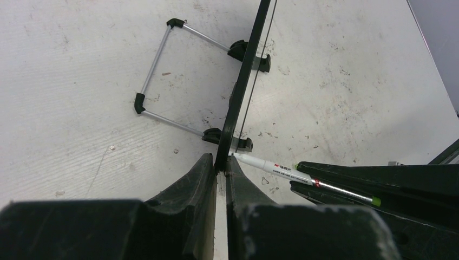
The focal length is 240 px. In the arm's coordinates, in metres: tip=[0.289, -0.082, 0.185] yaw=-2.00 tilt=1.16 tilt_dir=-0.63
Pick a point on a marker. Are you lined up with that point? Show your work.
Marker: pixel (270, 165)
Going straight down, the gripper lands at: (171, 173)
Offset right in the picture ≈ 0.062 m
Offset up in the picture ≈ 0.002 m
Picture right, in the arm's axes = (cos(yaw), sin(yaw)) = (cos(-2.00), sin(-2.00)) = (-0.416, -0.909)
Picture up, in the arm's axes = (-sin(yaw), cos(yaw)) = (0.909, -0.416)
Move = offset right × picture right + offset up × picture up = 0.062 × (-0.416, -0.909) + 0.002 × (0.909, -0.416) = (-0.024, -0.057) m
Goal = tip + move = (0.289, -0.082) + (-0.024, -0.057) = (0.265, -0.139) m
Distance to move = √((-0.024)² + (-0.057)²) = 0.062 m
Lined up (within 0.02 m)? 0.062 ≥ 0.02, so no
